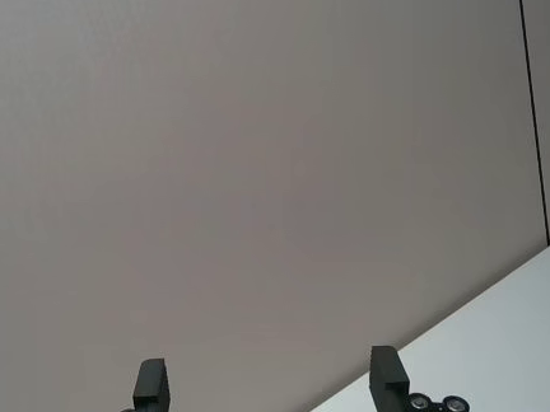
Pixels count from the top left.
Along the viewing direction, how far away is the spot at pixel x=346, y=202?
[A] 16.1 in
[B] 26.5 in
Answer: [A]
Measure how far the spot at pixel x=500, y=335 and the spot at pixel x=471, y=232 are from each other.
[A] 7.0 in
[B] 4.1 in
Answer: [B]
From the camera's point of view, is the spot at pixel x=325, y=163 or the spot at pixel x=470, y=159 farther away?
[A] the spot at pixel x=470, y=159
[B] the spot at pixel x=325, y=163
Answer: [A]
